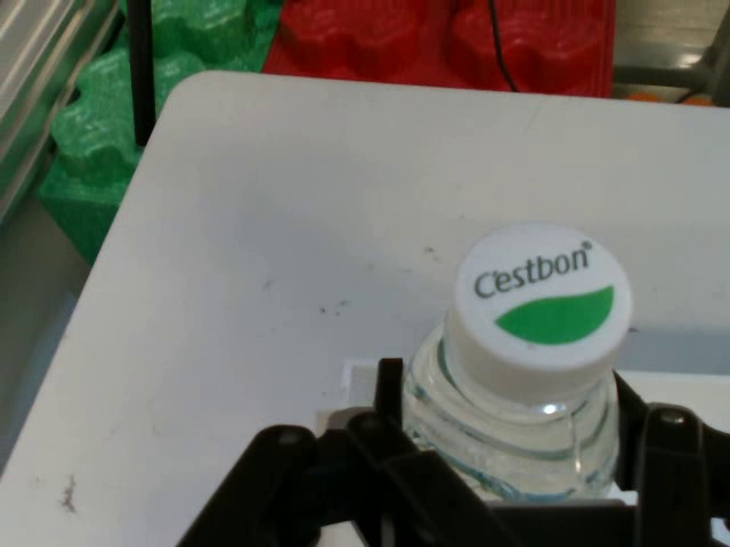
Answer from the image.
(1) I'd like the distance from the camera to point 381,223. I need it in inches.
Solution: That's 16.3 inches.
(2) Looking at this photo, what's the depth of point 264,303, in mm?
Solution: The camera is 390 millimetres from point 264,303.
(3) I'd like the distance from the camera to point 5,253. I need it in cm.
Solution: It's roughly 61.9 centimetres from the lens.
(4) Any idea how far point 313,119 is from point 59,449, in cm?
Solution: 25.0 centimetres or so.
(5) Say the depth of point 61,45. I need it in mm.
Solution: Somewhere near 568 millimetres.
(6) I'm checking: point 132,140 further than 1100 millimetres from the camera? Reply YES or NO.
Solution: NO
